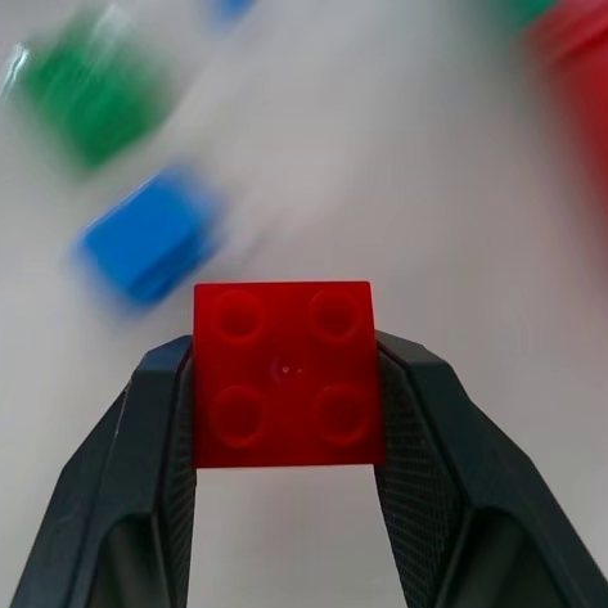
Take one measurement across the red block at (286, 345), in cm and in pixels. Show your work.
Actual size ≈ 3.0 cm
Edge pixels: (285, 281), (288, 465)
Apparent size = sqrt((288 - 285)^2 + (465 - 281)^2) = 184 px
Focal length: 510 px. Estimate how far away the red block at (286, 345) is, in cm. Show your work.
Depth = focal length * actual size / apparent size = 510 * 3.0 / 184 = 8.3 cm
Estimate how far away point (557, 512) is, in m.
0.058
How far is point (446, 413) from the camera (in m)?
0.067
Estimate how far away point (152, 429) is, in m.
0.066
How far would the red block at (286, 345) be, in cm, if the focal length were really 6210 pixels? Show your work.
Depth = focal length * actual size / apparent size = 6210 * 3.0 / 184 = 101.2 cm
